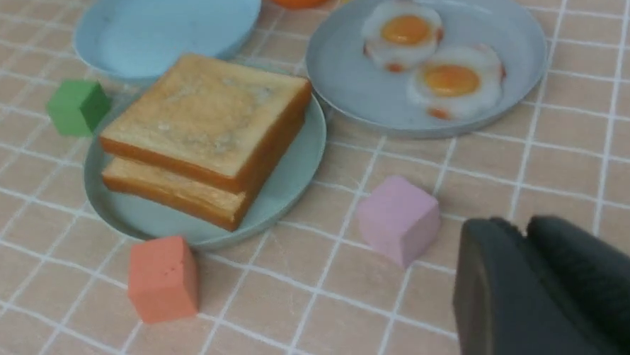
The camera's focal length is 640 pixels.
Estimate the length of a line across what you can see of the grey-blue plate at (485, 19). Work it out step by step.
True span ≈ 18.8 cm
Edges: (305, 59), (546, 59)
Span in pixels = 546 - 305 = 241 px
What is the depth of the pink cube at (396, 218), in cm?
39.2
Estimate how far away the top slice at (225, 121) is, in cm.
50.1
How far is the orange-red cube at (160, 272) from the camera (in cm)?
39.8
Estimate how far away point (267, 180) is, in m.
0.473
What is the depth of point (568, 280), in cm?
9.3
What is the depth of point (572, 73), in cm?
49.4
